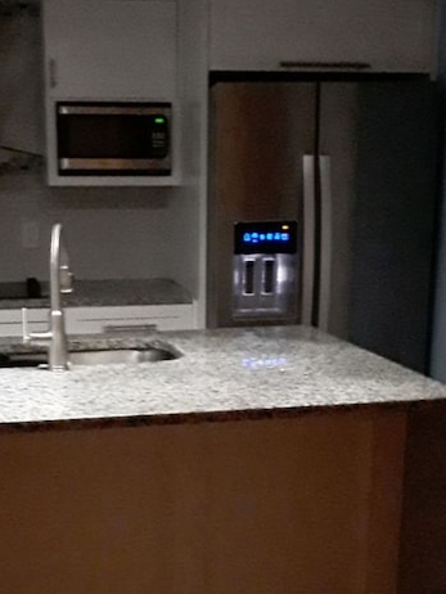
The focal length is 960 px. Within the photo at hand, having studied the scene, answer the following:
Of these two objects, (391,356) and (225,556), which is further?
(391,356)

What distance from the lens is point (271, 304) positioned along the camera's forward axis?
159 inches

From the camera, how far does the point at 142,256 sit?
15.2 ft

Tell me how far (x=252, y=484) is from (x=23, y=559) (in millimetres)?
585

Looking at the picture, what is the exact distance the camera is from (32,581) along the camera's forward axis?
223 cm

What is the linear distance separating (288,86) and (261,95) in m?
0.11

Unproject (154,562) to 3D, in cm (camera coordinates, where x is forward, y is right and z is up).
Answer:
(231, -17, -65)

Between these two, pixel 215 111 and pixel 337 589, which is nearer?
pixel 337 589

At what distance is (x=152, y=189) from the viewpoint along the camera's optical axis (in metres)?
4.63

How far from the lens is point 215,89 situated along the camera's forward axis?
152 inches

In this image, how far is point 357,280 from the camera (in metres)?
4.08

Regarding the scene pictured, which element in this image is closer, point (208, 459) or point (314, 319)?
point (208, 459)

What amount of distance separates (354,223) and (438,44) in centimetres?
86

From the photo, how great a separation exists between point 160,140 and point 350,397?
232cm

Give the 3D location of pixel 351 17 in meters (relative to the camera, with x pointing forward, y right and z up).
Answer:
(4.12, 0.52, 1.14)

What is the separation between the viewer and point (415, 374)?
235 centimetres

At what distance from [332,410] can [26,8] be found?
2962 mm

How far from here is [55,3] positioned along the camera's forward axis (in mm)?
4035

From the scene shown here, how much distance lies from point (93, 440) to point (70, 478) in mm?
109

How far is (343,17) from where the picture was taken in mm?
4115

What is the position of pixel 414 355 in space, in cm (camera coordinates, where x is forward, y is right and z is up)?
(424, 83, -26)
